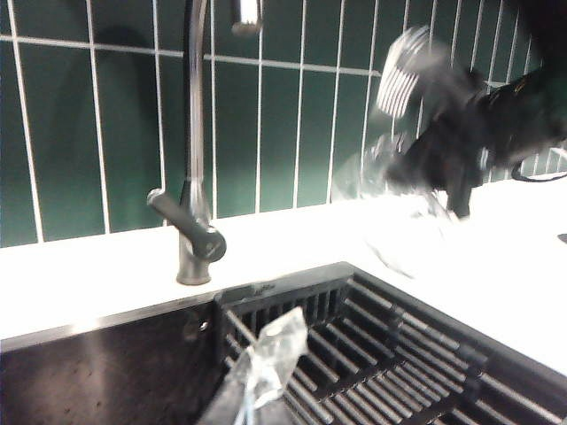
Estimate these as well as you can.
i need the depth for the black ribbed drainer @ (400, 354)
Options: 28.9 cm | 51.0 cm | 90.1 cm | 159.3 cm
51.0 cm
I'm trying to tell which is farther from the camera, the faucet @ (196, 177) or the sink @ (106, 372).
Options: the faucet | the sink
the faucet
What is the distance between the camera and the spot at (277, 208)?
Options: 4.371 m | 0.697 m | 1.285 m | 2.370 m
0.697 m
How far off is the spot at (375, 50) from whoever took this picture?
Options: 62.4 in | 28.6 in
28.6 in
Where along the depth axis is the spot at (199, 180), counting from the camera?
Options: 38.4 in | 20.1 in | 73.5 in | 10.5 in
20.1 in
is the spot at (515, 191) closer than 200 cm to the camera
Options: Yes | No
Yes
